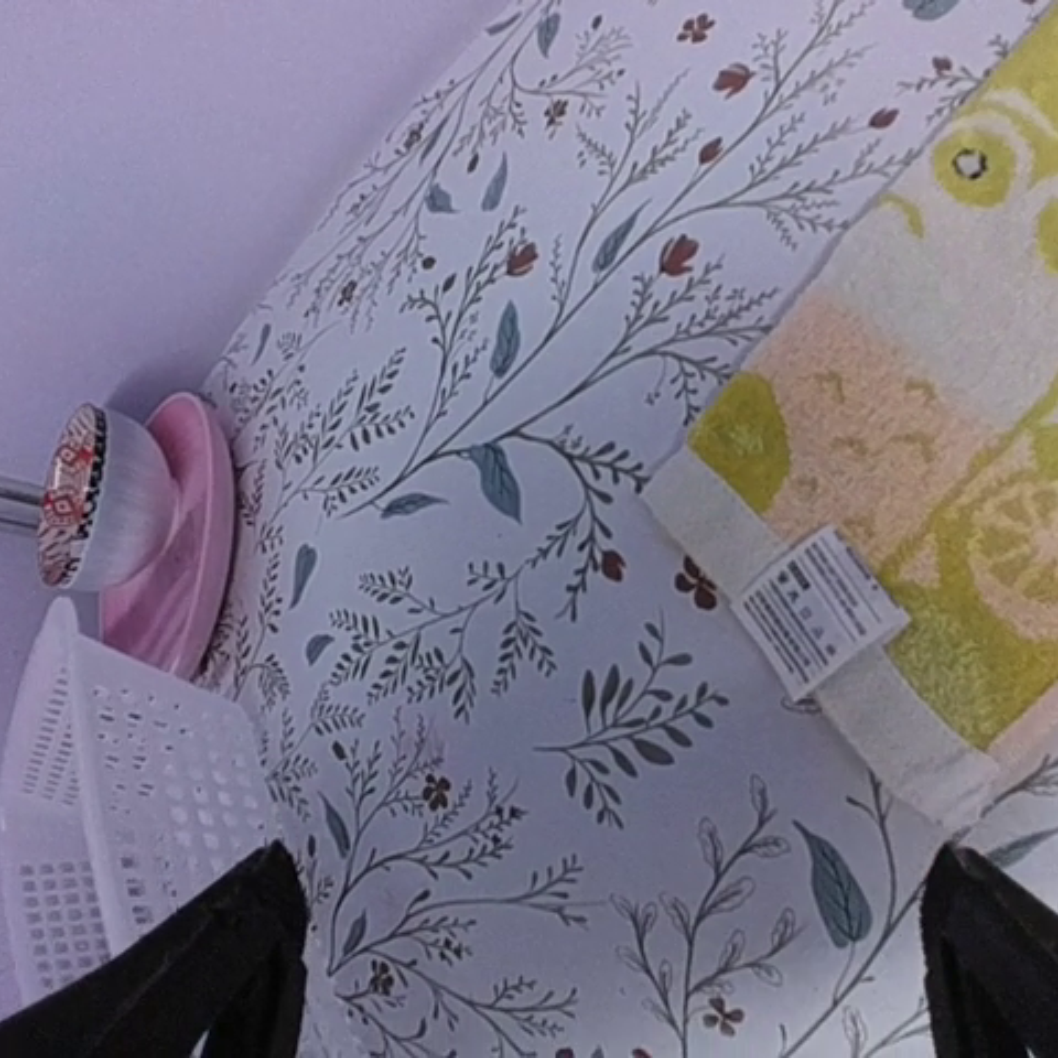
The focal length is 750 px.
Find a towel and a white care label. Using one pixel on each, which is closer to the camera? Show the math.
Towel: pixel (1037, 386), depth ≈ 15.8 cm
White care label: pixel (816, 607), depth ≈ 18.4 cm
Compare the depths: 15.8 < 18.4
Closer to the camera: towel
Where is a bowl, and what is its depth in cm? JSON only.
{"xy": [111, 490], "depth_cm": 36.4}
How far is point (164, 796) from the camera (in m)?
0.247
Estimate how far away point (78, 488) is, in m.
0.420
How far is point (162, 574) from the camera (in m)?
0.429
